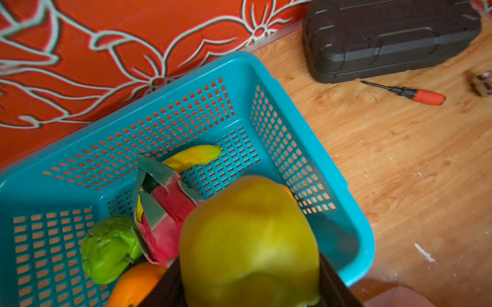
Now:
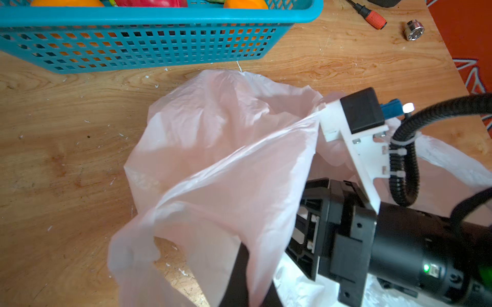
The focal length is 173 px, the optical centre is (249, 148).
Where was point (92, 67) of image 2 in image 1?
out of view
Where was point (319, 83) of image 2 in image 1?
[380, 227]
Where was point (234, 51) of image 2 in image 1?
hidden
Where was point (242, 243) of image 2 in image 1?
moved
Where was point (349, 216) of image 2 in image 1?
out of view
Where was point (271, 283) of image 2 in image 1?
moved
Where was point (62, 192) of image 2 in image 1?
out of view
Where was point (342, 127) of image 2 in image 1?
out of view
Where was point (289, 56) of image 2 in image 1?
hidden
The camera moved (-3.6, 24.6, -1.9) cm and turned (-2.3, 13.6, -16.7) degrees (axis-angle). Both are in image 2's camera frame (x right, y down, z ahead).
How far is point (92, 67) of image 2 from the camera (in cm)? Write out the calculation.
Match in image 1: out of view, so can't triangulate
Estimated depth ≈ 20.5 cm
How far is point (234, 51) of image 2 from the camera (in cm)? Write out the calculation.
Match in image 1: hidden, so can't triangulate
Estimated depth ≈ 23.9 cm
